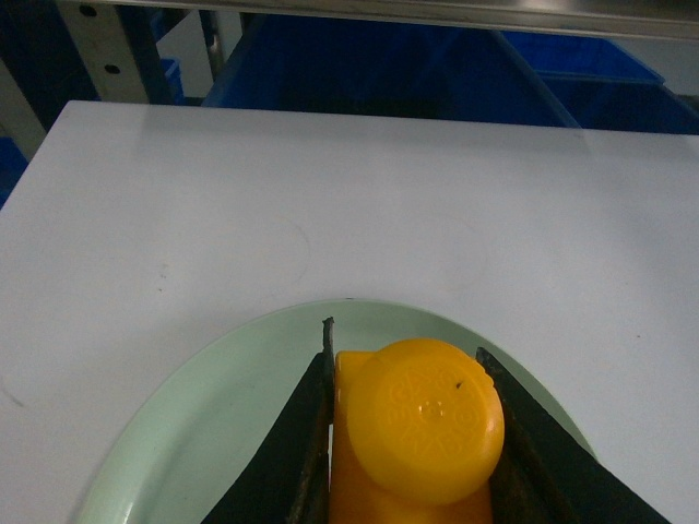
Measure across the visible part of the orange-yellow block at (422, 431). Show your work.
Physical span: about 2.9 cm
Edges: (333, 431), (502, 431)
Span in pixels = 502 - 333 = 169 px
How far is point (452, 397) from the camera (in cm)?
7.1
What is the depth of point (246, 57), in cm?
48.6
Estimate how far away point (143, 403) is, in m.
0.182
